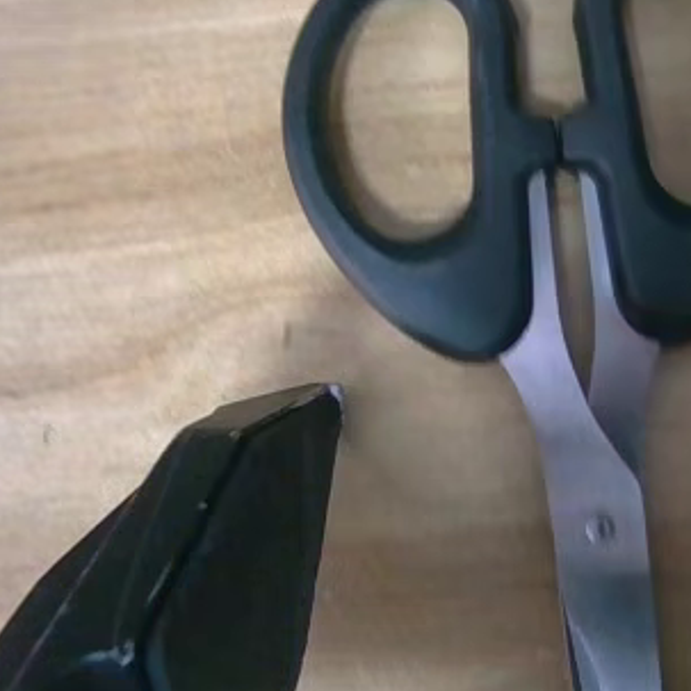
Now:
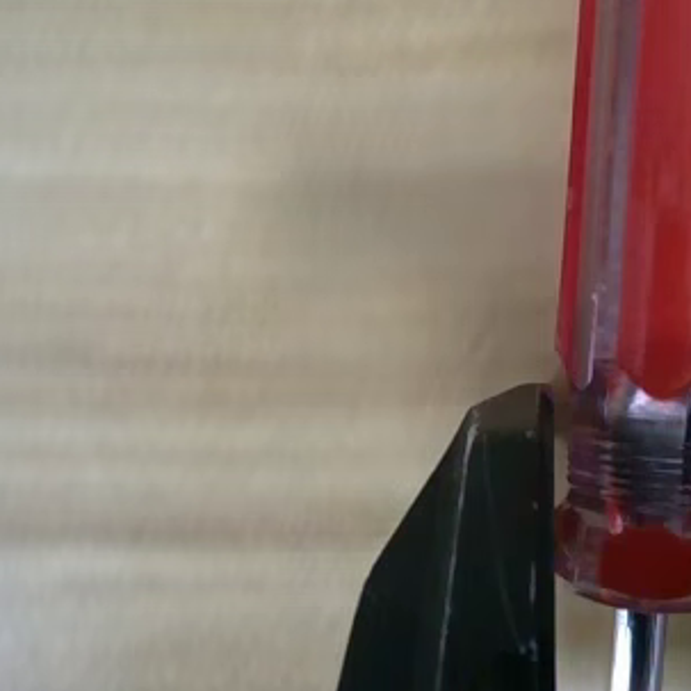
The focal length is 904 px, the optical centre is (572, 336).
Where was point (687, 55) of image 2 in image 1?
out of view
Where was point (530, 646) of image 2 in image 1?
on the gripper
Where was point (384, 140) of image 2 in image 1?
out of view
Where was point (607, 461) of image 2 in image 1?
out of view
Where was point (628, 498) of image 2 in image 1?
out of view
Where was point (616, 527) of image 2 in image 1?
out of view
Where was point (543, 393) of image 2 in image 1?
on the gripper
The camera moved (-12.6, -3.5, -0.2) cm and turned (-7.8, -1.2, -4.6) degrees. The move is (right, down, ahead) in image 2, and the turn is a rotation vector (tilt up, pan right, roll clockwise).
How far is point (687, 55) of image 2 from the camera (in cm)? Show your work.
Match in image 1: out of view, so can't triangulate
Estimated depth ≈ 8.9 cm
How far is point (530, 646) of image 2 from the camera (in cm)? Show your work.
Match in image 1: it moves with the camera, so can't triangulate
Estimated depth ≈ 6.6 cm
